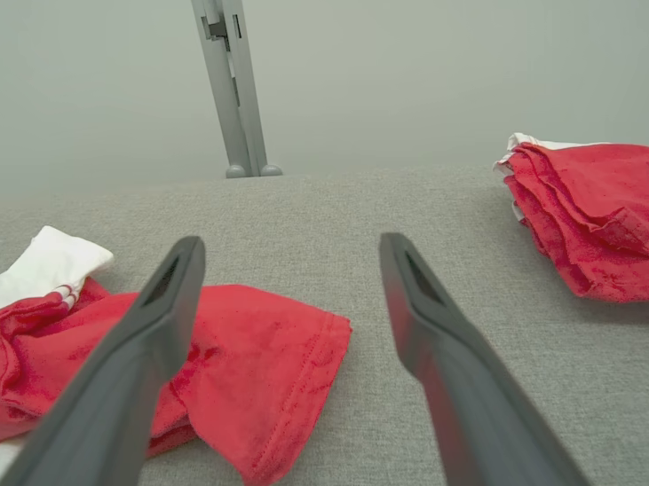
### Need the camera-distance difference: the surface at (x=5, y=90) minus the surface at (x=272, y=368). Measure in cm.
By about 50.3 centimetres.

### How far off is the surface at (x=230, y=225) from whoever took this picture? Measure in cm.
The depth is 40.0 centimetres.

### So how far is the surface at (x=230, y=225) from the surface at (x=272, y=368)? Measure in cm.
It comes to 20.1 centimetres.

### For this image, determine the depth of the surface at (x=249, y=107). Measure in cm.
Maybe 73.9 centimetres.

